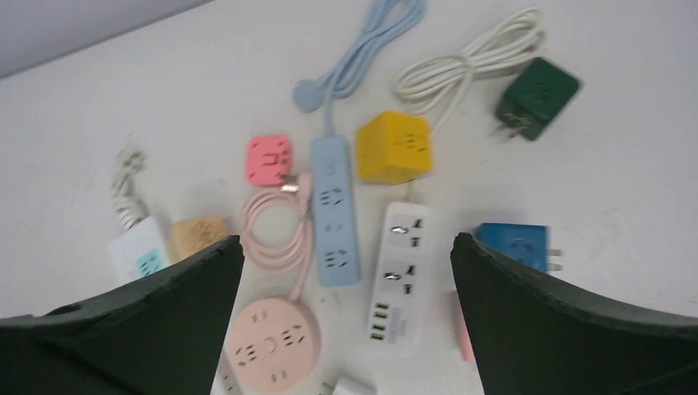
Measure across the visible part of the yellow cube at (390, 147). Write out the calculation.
Physical size ~ 8.3 cm
Edges: (355, 149), (431, 145)
Size in the image = sqrt((431 - 355)**2 + (149 - 145)**2) = 76 px
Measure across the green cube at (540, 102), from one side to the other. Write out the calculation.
Physical size ~ 5.6 cm
Edges: (514, 80), (557, 116)
Size in the image = sqrt((557 - 514)**2 + (116 - 80)**2) = 56 px
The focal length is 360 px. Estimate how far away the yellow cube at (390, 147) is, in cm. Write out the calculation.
Depth = focal length * physical size / size in the image = 360 * 8.3 / 76 = 39.3 cm
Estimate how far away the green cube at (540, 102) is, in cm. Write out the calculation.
Depth = focal length * physical size / size in the image = 360 * 5.6 / 56 = 36.0 cm
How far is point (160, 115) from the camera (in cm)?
52.4
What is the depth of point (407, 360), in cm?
38.4
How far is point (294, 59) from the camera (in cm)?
49.7
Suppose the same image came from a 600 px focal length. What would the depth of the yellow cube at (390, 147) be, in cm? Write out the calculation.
Depth = focal length * physical size / size in the image = 600 * 8.3 / 76 = 65.5 cm
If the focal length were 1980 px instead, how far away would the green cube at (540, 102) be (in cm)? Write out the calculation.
Depth = focal length * physical size / size in the image = 1980 * 5.6 / 56 = 198.0 cm
